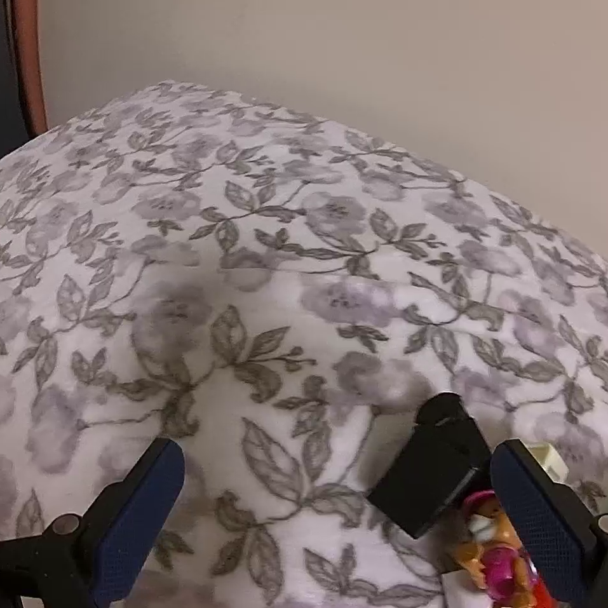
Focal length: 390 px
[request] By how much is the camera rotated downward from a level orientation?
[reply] 50 deg
